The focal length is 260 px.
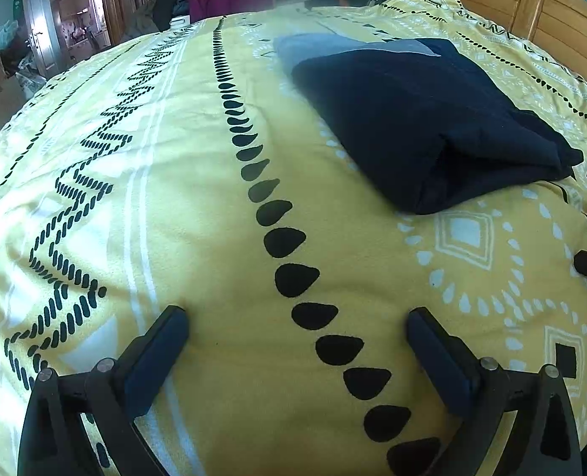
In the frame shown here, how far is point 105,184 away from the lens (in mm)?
154

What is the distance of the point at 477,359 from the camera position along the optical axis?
6.6 cm

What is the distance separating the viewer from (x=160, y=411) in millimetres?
82

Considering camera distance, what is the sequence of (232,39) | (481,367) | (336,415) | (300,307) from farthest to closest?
(232,39) → (300,307) → (336,415) → (481,367)

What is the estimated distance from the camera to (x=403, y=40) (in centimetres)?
26.0

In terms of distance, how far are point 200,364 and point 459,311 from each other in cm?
12.0

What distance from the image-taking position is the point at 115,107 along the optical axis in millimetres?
231

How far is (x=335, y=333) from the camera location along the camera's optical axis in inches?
4.15

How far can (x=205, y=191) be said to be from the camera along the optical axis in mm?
149

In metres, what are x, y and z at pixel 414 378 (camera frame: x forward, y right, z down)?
(0.091, 0.051, 0.060)

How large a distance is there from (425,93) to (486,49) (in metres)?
0.696

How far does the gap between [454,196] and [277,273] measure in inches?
4.27

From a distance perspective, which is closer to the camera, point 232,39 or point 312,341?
point 312,341

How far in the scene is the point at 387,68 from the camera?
0.172m

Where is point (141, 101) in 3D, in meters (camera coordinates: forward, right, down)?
(0.229, -0.172, -0.151)

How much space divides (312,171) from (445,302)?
10.6 cm

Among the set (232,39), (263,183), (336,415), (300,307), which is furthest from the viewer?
(232,39)

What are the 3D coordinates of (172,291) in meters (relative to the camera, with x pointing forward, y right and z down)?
(0.116, -0.058, 0.026)

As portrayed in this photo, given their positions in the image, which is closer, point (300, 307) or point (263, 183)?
point (300, 307)

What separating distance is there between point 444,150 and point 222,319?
0.472 ft

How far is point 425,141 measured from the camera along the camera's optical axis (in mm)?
123

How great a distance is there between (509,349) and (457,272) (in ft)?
0.166
